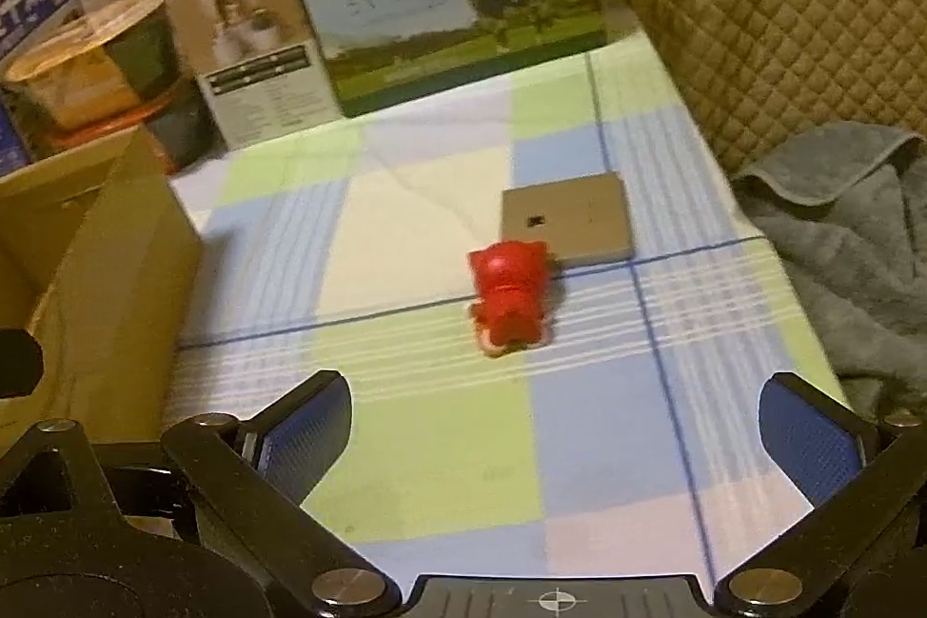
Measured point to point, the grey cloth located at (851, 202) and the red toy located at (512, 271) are 0.514 m apart.
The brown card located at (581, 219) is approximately 0.089 m in width.
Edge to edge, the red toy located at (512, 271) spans 0.040 m.
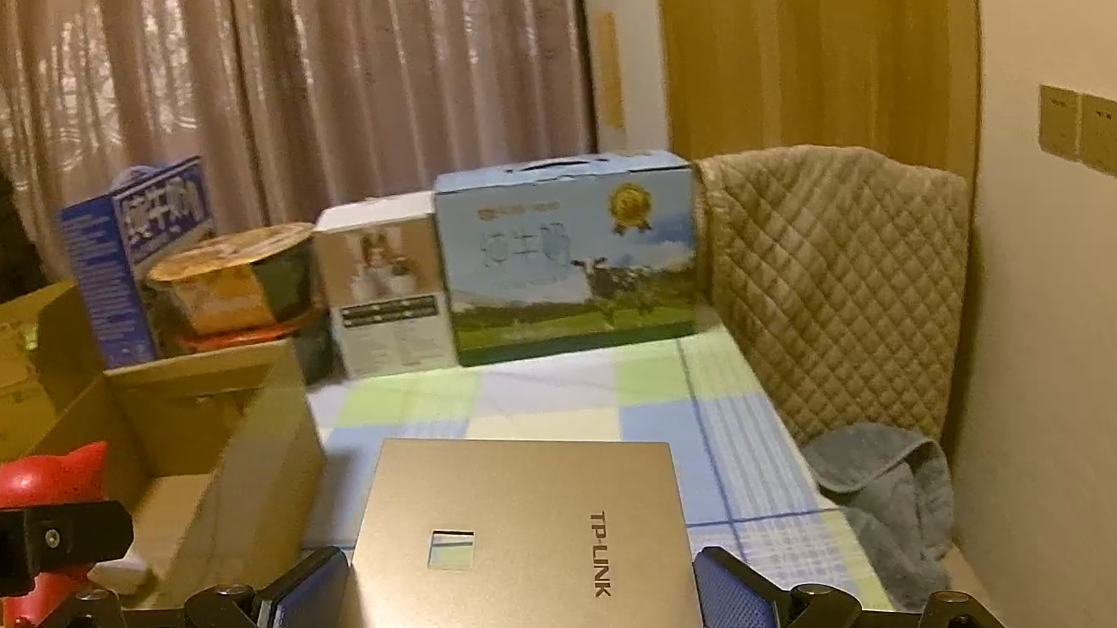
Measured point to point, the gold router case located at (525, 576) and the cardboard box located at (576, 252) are 0.561 m apart.
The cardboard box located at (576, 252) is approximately 0.271 m in width.
